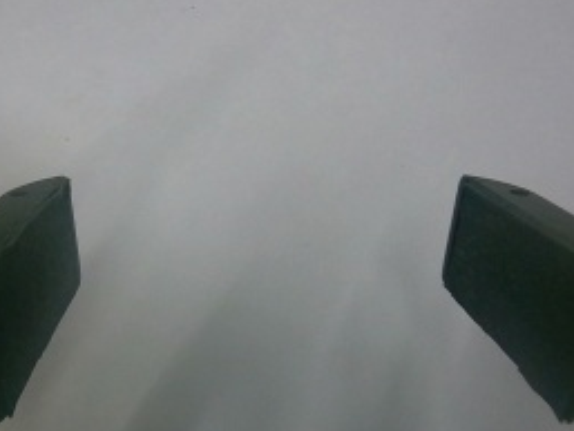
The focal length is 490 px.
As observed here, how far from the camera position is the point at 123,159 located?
15.7 centimetres

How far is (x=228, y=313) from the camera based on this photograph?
12.7cm

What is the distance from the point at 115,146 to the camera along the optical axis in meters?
0.16

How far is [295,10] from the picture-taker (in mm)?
198

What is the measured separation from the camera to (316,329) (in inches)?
4.92

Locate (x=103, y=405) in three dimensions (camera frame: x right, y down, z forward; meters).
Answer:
(-0.045, 0.047, 0.114)

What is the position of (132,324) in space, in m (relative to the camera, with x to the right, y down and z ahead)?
(-0.041, 0.029, 0.125)

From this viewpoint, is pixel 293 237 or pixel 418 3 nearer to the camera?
pixel 293 237

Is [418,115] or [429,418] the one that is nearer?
[429,418]

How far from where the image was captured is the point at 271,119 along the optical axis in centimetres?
16.5

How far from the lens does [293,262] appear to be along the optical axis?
0.14 meters

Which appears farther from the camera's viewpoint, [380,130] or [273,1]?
[273,1]

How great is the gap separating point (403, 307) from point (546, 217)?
52 millimetres

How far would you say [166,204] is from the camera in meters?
0.15

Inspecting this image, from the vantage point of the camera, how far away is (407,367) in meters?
0.12

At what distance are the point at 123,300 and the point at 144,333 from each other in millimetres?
12

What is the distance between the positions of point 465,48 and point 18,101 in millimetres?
166

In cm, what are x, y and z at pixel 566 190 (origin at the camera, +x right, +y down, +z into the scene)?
(7.8, -0.7, 14.7)

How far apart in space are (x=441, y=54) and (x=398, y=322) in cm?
10.4

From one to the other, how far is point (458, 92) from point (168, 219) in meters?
0.10

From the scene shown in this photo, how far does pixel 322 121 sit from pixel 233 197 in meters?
0.04

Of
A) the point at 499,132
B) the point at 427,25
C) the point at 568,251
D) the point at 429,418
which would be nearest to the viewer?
the point at 568,251

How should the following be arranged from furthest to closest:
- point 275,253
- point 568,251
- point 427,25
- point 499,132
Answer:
point 427,25, point 499,132, point 275,253, point 568,251
